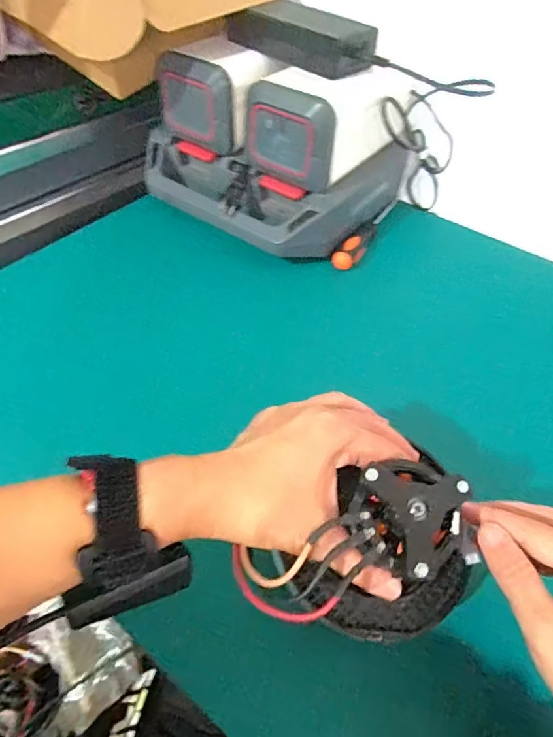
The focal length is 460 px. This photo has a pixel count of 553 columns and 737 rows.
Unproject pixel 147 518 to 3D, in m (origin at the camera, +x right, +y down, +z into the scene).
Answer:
(-0.061, 0.071, 0.215)

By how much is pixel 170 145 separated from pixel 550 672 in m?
0.634

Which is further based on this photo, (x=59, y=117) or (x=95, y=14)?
(x=59, y=117)

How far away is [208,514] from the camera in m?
0.226

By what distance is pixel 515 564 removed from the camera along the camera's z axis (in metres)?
0.244

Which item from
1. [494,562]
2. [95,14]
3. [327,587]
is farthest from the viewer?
[95,14]

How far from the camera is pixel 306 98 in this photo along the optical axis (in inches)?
17.88

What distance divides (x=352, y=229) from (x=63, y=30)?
1.203ft

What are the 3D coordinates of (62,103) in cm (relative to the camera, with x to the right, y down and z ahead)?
(-27.0, -33.5, 57.5)

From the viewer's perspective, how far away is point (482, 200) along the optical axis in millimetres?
828

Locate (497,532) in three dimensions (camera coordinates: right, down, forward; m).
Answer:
(0.125, 0.093, 0.259)

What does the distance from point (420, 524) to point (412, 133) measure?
1.659ft

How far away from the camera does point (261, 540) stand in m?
0.229

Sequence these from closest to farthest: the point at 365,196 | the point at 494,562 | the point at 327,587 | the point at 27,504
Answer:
1. the point at 27,504
2. the point at 494,562
3. the point at 327,587
4. the point at 365,196

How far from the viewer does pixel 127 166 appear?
2.189 ft

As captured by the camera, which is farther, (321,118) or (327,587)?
(321,118)

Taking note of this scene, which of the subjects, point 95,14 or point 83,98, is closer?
point 95,14

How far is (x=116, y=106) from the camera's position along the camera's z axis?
610mm

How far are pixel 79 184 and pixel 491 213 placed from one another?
69.8 cm

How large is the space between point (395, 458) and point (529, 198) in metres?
0.726

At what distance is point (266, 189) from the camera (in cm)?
55.4

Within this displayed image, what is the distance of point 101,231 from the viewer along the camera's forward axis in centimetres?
56.7

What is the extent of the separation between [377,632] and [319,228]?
0.394 meters
